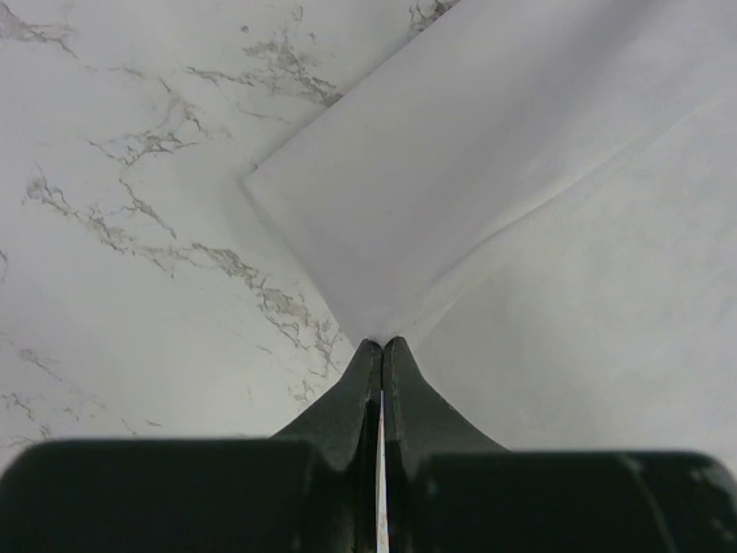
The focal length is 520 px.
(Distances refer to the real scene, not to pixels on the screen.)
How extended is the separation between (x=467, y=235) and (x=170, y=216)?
0.478 feet

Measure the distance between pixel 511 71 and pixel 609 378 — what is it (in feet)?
0.53

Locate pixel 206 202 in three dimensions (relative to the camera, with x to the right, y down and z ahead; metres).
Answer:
(-0.079, -0.036, 0.254)

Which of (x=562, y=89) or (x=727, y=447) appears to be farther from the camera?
(x=727, y=447)

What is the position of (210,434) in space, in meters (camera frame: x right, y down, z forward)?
(-0.084, 0.084, 0.274)

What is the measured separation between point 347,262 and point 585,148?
0.414ft

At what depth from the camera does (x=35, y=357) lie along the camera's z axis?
10.66 inches

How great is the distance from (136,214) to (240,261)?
5.5 centimetres

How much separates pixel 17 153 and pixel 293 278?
0.15 metres

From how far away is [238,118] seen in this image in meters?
0.25

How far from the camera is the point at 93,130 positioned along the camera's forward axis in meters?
0.25

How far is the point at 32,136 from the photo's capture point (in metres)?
0.25

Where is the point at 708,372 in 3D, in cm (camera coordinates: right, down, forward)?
(17.7, 5.0, 25.8)

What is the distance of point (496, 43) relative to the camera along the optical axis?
0.768ft

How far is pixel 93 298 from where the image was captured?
0.26 metres

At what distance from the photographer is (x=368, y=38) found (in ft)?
0.78

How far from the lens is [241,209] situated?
0.25m

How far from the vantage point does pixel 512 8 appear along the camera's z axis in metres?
0.23

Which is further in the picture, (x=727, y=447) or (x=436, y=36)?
(x=727, y=447)

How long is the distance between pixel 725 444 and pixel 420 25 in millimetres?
267
